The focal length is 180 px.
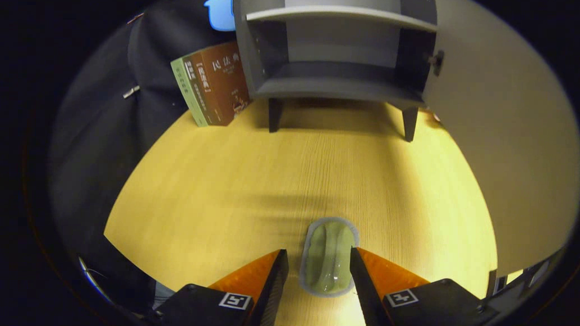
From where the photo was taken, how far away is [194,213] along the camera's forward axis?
0.325m

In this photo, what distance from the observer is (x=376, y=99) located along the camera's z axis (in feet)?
1.023

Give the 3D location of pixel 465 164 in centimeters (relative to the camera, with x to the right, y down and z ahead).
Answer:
(40.8, -0.7, 28.5)

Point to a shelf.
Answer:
(343, 12)

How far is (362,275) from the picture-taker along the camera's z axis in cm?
8.8

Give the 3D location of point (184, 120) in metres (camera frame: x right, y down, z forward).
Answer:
(-0.392, -0.181, 0.584)

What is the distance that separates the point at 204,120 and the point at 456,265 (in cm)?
72.7

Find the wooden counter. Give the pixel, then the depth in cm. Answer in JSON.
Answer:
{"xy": [224, 190], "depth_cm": 34.8}

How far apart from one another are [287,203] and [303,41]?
50.2 cm

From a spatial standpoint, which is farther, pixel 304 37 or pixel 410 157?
pixel 304 37

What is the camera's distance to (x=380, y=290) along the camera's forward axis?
0.216 feet

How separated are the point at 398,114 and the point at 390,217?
0.336m

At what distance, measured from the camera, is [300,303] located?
0.192 meters

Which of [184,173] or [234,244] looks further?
[184,173]

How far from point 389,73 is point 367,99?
6.91 inches

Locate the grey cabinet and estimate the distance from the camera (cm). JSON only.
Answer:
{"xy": [337, 83], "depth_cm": 34.8}

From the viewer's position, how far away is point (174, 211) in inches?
13.21

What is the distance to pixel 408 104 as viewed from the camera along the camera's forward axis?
0.289 meters

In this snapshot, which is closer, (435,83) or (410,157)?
(435,83)

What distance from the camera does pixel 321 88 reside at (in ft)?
1.104
